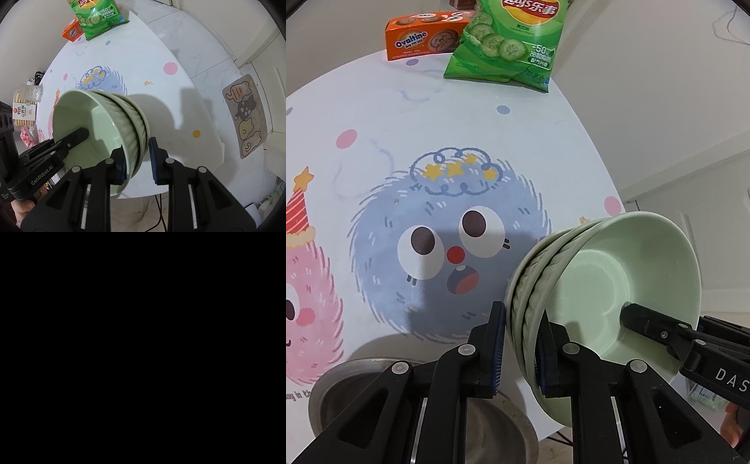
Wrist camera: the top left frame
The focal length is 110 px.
For the green bowls @ (100,125) versus the point at (137,175), closer to the camera is the green bowls @ (100,125).
Looking at the point at (181,118) and the point at (57,74), what sits nearer the lens is the point at (181,118).
Looking through the camera, the point at (120,106) is about 99 mm away.
In camera coordinates, the point at (162,92) has a depth of 177 mm.
The point at (194,147) is at a depth of 157 mm.
The point at (184,81) sits 164 mm from the camera.
